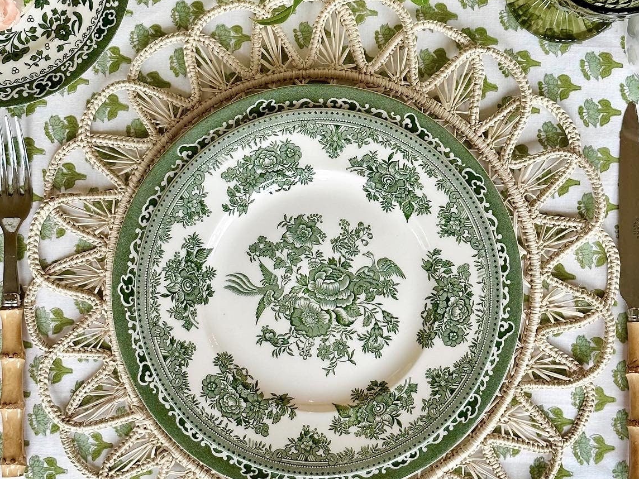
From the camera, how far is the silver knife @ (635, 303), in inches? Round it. 24 inches from the camera.
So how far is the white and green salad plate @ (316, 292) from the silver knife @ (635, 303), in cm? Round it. Looks like 20 centimeters.
